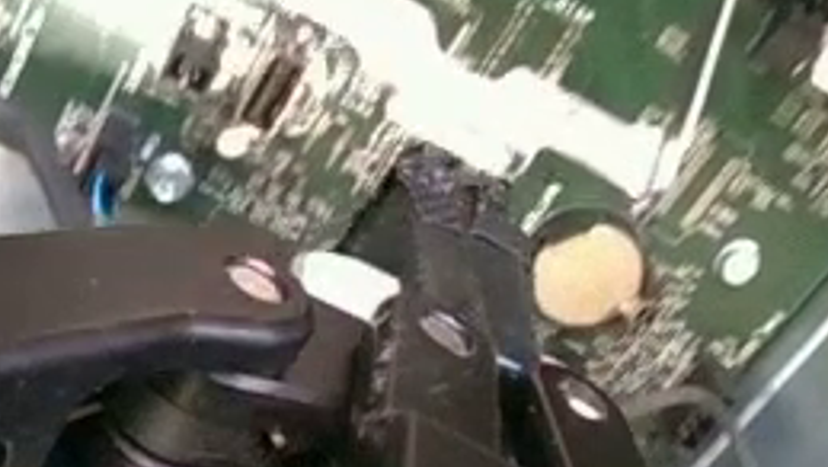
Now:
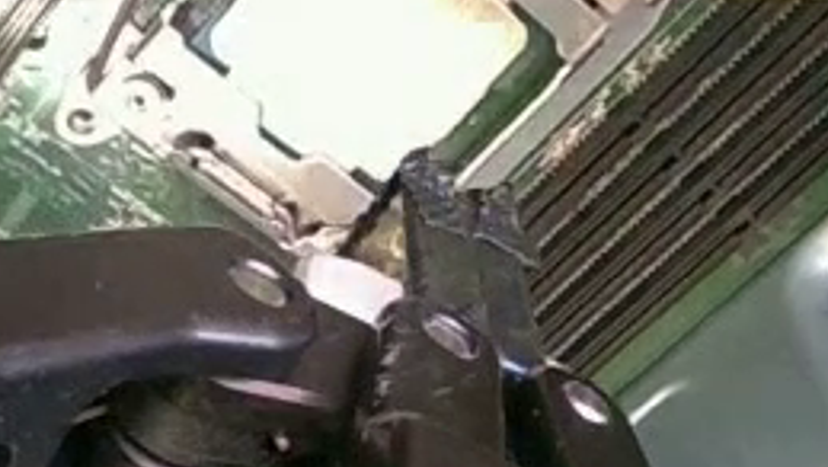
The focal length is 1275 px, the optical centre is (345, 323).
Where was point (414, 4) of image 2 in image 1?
out of view
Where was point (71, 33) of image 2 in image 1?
out of view
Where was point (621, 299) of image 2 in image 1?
out of view
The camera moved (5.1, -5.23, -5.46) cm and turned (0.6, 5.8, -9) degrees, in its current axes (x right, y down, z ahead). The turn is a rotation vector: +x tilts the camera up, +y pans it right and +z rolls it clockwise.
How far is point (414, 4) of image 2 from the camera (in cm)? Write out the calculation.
Match in image 1: out of view, so can't triangulate
Depth ≈ 21.2 cm
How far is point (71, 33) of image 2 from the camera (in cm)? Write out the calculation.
Match in image 1: out of view, so can't triangulate
Depth ≈ 22.1 cm
